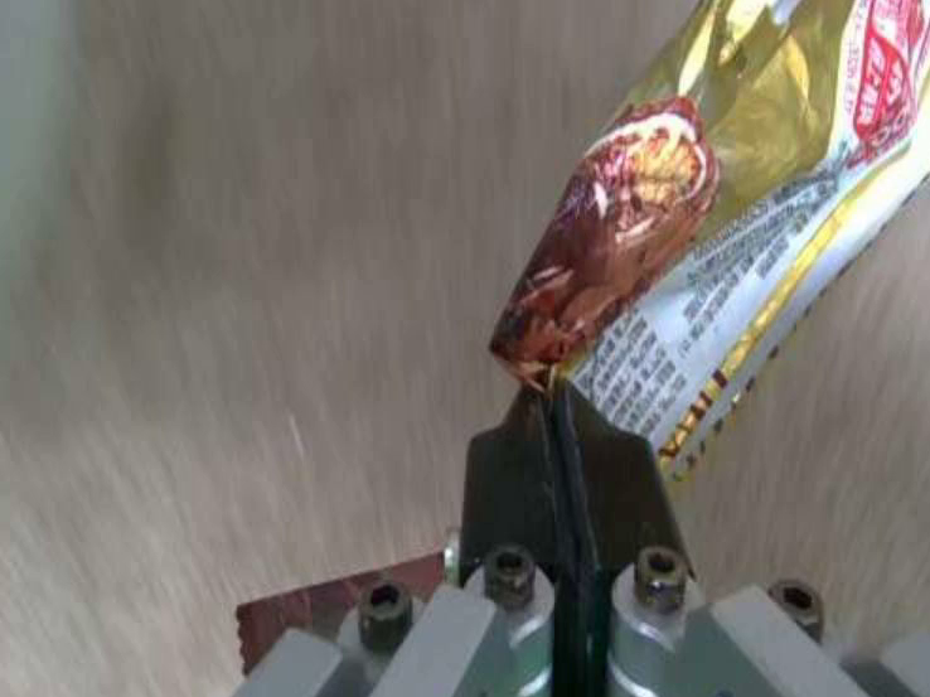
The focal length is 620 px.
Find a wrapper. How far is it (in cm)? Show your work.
Position in the image: (819, 85)
Endpoints: (648, 72), (875, 234)
Apparent size = √((875 − 648)² + (234 − 72)²) = 279 px
Real size ≈ 5.4 cm
Distance = focal length × real size / apparent size = 620 × 5.4 / 279 = 12.0 cm
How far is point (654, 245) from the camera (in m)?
0.123
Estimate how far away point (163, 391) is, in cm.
17.3
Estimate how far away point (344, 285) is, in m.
0.171
